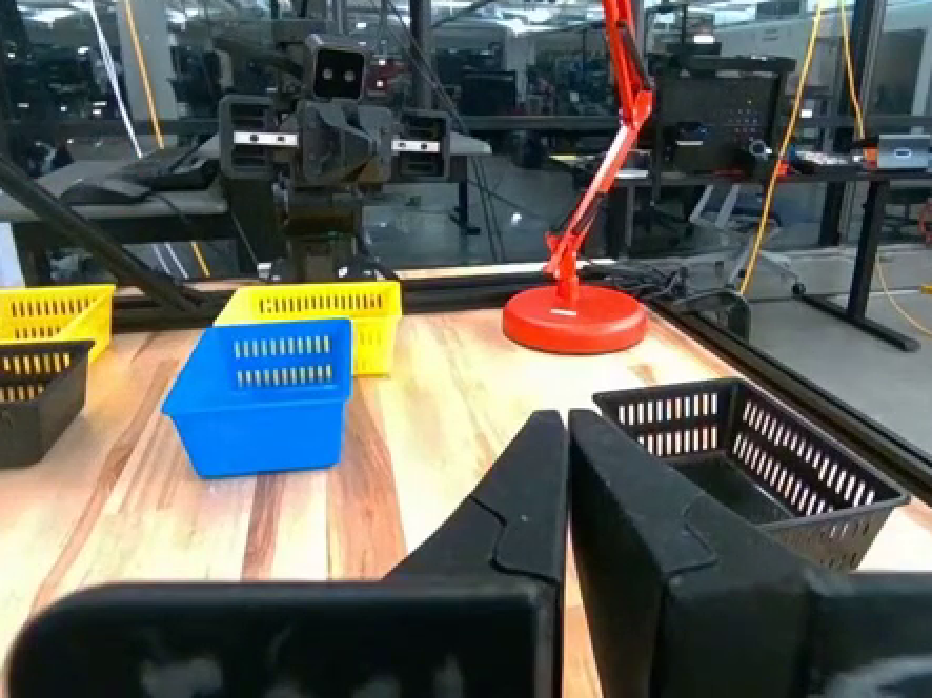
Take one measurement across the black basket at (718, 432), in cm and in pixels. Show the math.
Actual span ~ 16.3 cm
Edge pixels: (652, 387), (874, 535)
Apparent span = sqrt((874 - 652)**2 + (535 - 387)**2) = 267 px
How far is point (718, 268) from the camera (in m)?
3.527
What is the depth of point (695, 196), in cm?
354.3
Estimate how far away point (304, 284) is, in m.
0.718
